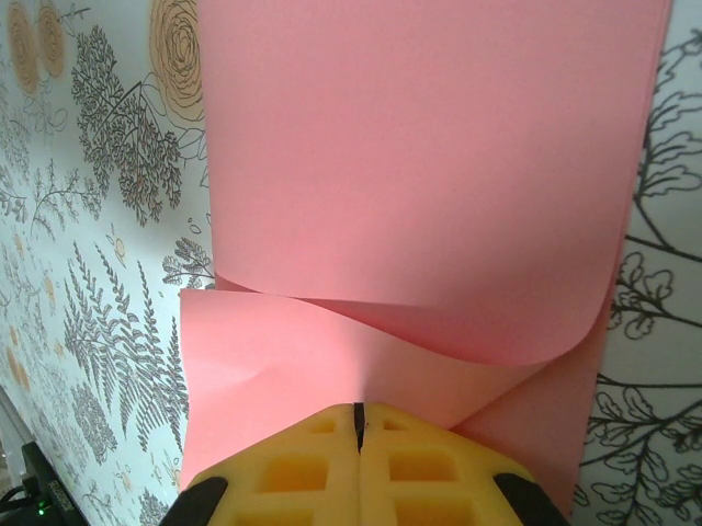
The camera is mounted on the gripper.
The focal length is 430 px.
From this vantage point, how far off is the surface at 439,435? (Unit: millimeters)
About 75 mm.
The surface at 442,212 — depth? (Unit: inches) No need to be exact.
Around 3 in.
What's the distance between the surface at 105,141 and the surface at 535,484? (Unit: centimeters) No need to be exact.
Best guess: 17 cm.
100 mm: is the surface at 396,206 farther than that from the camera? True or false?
False
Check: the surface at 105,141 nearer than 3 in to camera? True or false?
False
